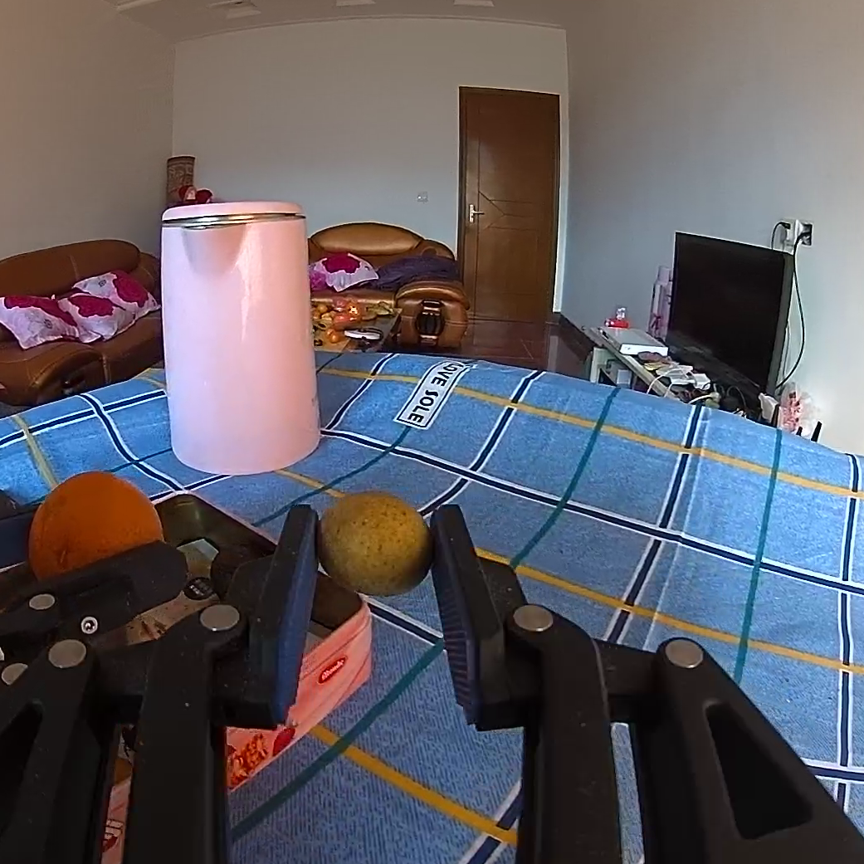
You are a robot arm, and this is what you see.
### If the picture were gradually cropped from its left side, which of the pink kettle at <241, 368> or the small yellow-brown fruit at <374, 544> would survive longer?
the small yellow-brown fruit

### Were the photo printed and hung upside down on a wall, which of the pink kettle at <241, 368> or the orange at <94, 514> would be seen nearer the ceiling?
the orange

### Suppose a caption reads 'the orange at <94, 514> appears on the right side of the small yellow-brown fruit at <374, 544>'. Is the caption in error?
yes

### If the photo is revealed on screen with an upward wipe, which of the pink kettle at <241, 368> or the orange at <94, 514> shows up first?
the orange

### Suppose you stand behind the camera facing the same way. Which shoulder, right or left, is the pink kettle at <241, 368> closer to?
left

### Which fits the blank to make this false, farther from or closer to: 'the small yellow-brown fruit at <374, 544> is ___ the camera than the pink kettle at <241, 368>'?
farther from

